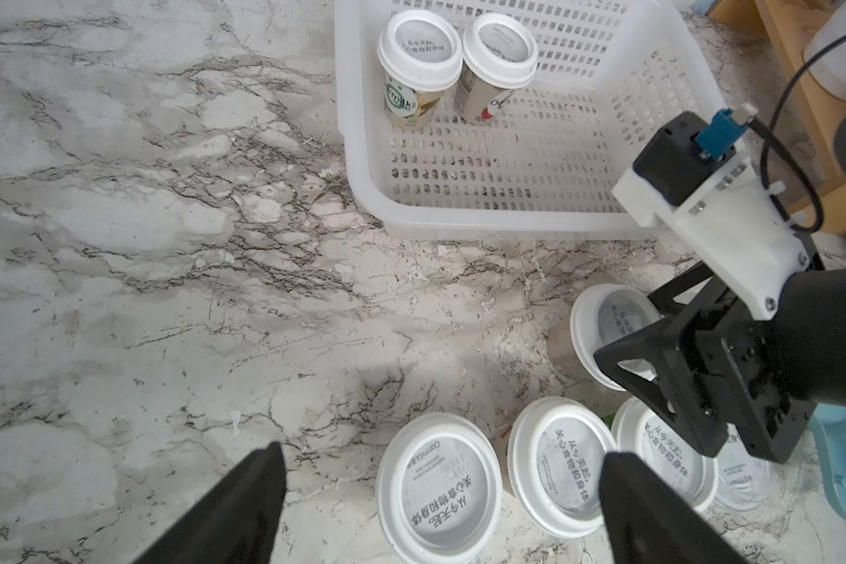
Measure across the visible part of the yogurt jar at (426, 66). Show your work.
Physical span ≈ 6.3 cm
Edges: (385, 73), (462, 61)
Span in the image = √((462 - 385)² + (73 - 61)²) = 78 px
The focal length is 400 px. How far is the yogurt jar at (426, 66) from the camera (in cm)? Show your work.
Distance from the camera = focal length · physical span / span in the image = 400 · 6.3 / 78 = 32.3 cm
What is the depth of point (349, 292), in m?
0.319
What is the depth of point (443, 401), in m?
0.306
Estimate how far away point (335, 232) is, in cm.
33.5
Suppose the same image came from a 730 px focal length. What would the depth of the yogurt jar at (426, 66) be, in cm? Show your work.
Distance from the camera = focal length · physical span / span in the image = 730 · 6.3 / 78 = 59.0 cm
